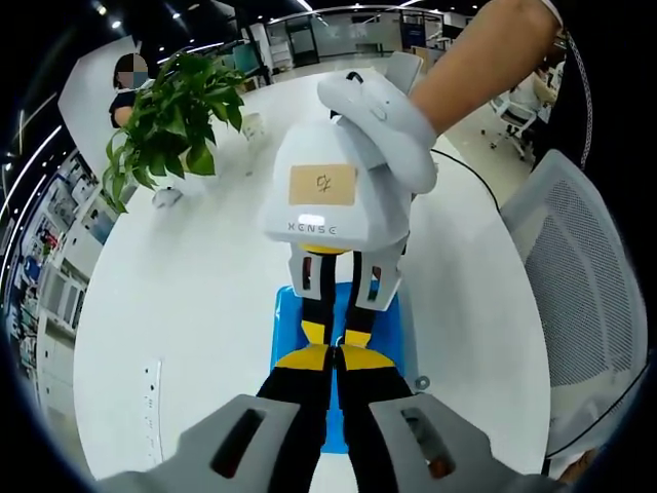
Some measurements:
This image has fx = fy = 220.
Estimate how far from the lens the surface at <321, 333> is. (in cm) 17.1 centimeters.
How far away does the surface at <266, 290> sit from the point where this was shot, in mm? 282 millimeters.
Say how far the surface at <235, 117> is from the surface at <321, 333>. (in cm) 47.0 centimeters.
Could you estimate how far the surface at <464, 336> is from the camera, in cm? 20.4 centimeters.
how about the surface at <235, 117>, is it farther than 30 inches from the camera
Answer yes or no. No.
